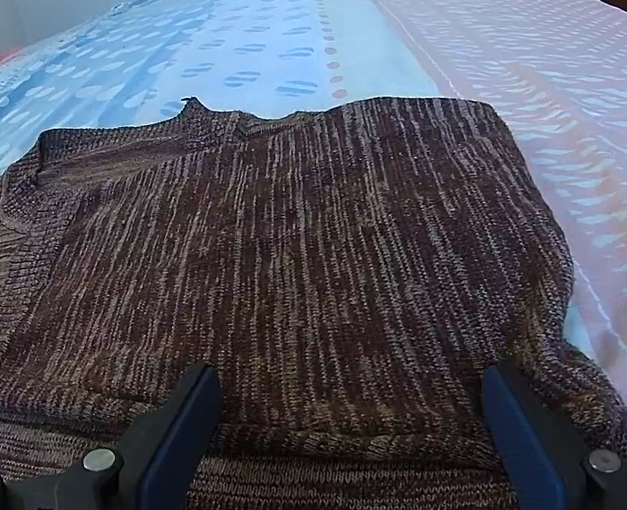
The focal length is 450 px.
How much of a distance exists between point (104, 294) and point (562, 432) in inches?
6.12

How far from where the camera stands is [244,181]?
194 mm

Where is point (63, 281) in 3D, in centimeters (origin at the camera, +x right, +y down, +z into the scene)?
(-10.5, 1.1, 16.7)

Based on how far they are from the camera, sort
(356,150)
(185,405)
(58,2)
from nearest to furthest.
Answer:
(185,405) → (356,150) → (58,2)

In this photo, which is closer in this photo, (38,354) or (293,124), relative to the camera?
(38,354)

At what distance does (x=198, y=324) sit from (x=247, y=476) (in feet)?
0.178

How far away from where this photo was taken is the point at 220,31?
0.471 m

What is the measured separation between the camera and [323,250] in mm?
154

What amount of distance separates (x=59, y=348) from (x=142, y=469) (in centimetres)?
9.5

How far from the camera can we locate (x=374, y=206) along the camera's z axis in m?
0.163

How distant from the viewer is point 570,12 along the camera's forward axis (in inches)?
16.17

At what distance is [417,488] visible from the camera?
9.3cm

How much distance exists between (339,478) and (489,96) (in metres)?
0.238

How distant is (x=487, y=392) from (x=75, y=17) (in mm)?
2528

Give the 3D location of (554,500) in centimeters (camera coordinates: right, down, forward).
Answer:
(4.0, 4.2, 6.0)

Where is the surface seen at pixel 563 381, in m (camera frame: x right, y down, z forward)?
(0.063, 0.033, 0.098)

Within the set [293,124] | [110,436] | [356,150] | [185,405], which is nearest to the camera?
[185,405]

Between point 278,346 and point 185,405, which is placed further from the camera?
point 278,346

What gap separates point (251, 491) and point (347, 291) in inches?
2.63

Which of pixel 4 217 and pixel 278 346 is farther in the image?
pixel 4 217

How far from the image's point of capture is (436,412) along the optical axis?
10.5cm

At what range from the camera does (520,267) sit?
12.8cm

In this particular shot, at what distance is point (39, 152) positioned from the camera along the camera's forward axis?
0.272 m
